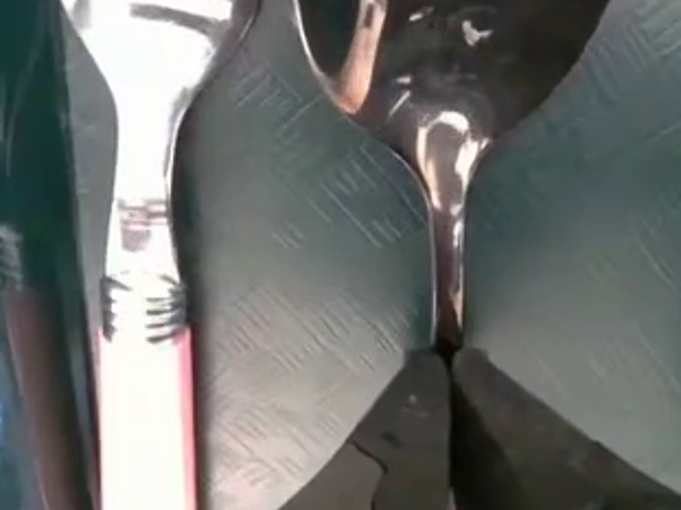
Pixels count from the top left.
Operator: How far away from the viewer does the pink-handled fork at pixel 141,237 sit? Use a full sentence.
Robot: The pink-handled fork at pixel 141,237 sits 108 mm from the camera.
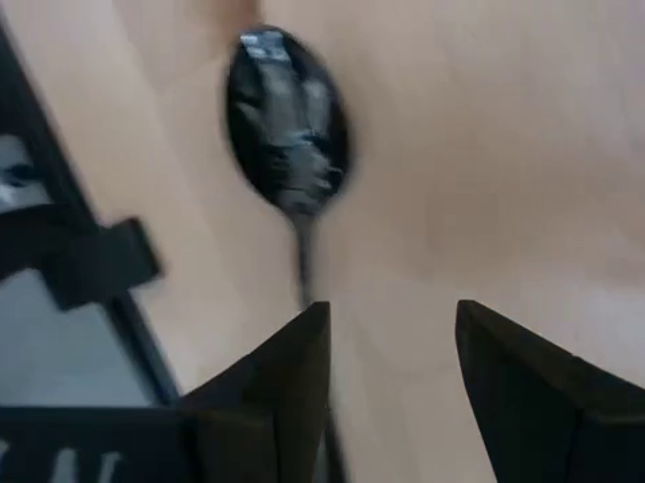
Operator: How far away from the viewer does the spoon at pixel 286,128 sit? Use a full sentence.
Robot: The spoon at pixel 286,128 sits 126 mm from the camera.
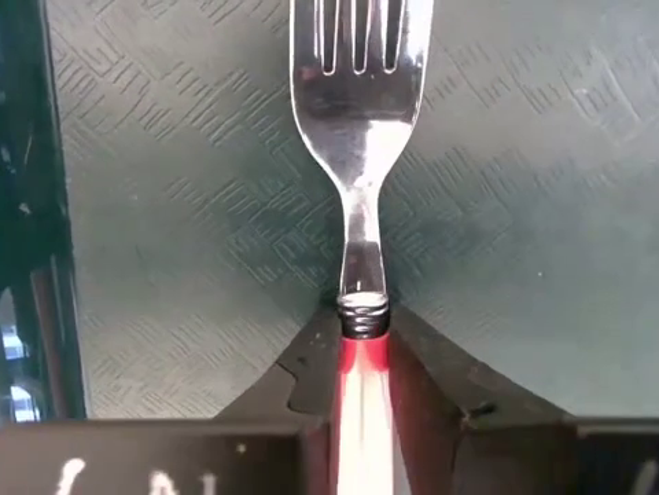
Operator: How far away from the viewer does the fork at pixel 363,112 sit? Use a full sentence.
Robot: The fork at pixel 363,112 sits 91 mm from the camera.
